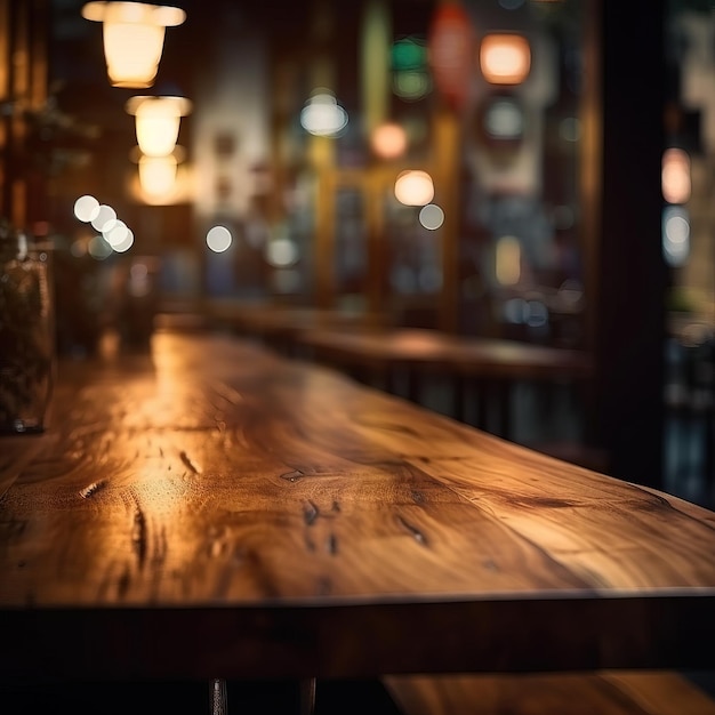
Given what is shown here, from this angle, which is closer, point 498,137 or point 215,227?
point 498,137

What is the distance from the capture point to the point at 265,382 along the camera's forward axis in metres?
2.87

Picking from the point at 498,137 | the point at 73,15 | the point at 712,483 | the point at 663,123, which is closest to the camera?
the point at 663,123

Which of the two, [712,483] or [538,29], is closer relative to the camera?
[712,483]

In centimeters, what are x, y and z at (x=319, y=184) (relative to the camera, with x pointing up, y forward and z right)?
(181, 1148, -40)

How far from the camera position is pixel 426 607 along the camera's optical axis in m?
0.78

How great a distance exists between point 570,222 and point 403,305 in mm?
5690

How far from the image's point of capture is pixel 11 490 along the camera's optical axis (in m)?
1.25

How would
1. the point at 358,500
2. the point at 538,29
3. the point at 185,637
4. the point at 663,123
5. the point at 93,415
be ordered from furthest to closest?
the point at 538,29 → the point at 663,123 → the point at 93,415 → the point at 358,500 → the point at 185,637

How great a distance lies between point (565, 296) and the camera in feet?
38.8

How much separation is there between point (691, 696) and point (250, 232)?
16976 millimetres

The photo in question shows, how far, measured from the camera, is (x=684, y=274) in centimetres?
1496

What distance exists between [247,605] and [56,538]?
288mm

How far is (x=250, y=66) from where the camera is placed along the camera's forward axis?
13.0 meters

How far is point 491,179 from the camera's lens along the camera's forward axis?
1700cm

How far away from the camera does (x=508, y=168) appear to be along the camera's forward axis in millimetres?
17062

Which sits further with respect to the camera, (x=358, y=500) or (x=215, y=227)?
(x=215, y=227)

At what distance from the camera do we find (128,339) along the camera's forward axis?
436cm

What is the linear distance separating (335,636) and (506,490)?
0.49 metres

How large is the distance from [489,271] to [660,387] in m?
10.6

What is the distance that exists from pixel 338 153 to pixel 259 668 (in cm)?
1529

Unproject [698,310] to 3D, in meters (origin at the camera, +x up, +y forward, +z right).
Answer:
(0.49, 11.44, 3.55)

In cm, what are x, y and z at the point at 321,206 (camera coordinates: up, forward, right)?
(158, 1145, -37)
